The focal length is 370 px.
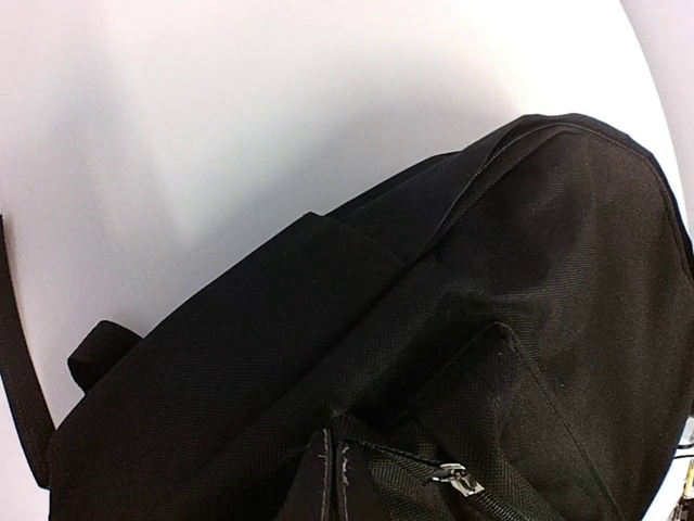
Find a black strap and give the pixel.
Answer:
(16, 370)

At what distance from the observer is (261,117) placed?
204 mm

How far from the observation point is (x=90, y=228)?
0.562 feet

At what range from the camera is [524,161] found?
0.14 meters

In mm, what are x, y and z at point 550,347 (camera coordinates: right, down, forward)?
(86, 38, 130)

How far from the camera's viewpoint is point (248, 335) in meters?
0.11

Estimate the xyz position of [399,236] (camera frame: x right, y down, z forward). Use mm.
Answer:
(21, -6, 122)

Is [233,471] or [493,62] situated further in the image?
[493,62]

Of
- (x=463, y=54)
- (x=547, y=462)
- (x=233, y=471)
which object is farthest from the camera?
(x=463, y=54)

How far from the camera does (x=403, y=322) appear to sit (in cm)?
10.5

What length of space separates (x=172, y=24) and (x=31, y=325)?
199 mm

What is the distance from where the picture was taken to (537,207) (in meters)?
0.13

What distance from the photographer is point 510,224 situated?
130mm

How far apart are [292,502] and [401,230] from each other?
8.9 cm

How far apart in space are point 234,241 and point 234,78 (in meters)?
0.10

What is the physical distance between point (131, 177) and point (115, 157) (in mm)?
16

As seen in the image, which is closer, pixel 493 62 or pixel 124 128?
pixel 124 128

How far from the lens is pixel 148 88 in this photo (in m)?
0.18
